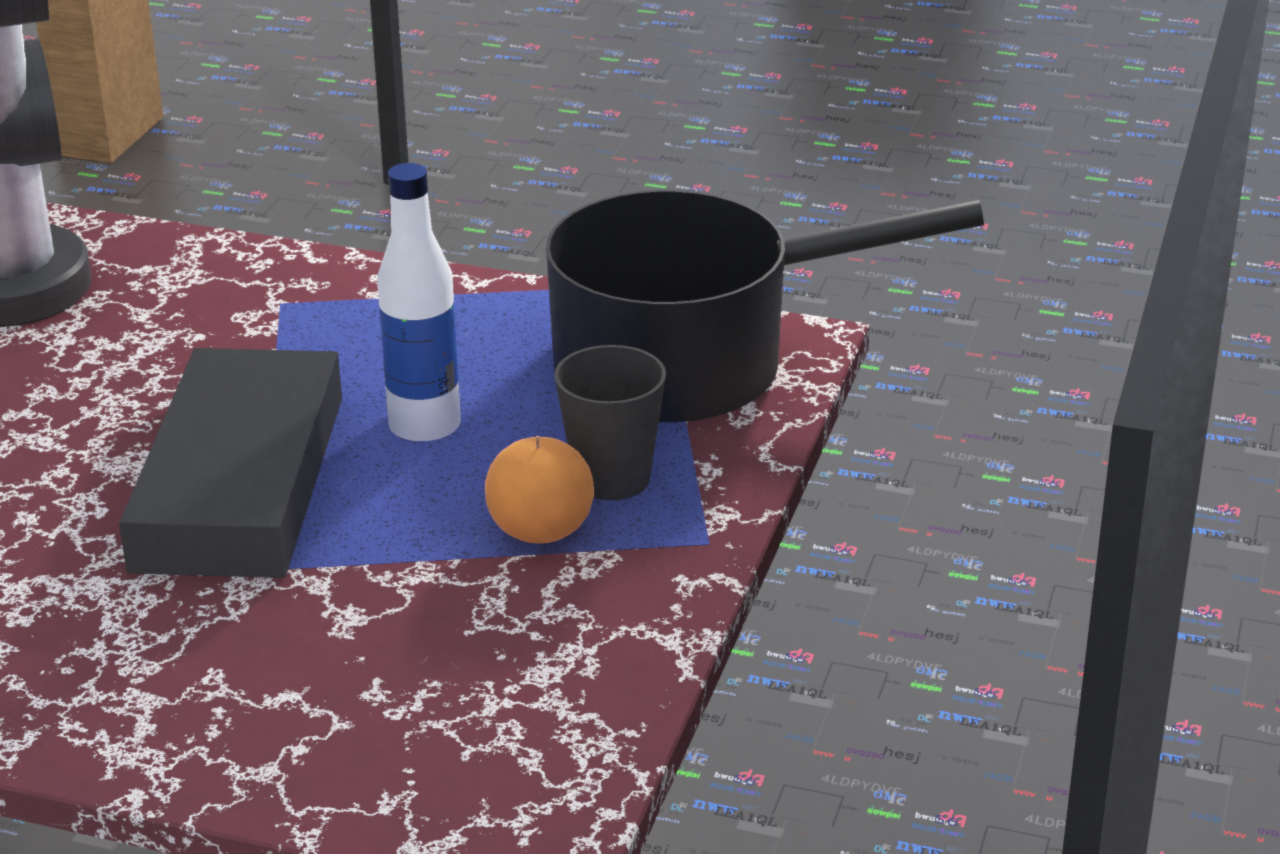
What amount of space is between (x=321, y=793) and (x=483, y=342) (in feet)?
1.942

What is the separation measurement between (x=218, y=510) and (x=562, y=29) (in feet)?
9.316

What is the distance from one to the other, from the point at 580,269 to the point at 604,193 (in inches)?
73.75

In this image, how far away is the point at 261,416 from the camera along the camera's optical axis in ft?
6.193

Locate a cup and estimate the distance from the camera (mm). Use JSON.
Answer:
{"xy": [612, 414], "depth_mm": 1811}

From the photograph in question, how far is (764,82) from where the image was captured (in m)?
4.282

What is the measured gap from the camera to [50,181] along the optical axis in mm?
3975

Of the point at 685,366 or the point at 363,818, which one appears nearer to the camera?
the point at 363,818

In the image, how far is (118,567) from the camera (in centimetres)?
179.9

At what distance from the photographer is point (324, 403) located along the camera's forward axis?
1.919m

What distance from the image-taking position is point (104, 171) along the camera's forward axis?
4005mm

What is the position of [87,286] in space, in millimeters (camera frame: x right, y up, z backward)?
(-502, 128, -2152)

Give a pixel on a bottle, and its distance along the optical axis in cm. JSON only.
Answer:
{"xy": [417, 316], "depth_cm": 187.9}

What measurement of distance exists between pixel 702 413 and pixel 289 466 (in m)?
0.353

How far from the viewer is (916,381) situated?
11.202ft

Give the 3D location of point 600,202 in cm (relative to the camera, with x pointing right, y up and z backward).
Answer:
(-3.4, 19.4, -204.9)

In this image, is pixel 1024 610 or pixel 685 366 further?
pixel 1024 610

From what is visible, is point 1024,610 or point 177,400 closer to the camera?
point 177,400

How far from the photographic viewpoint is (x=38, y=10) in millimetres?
1872
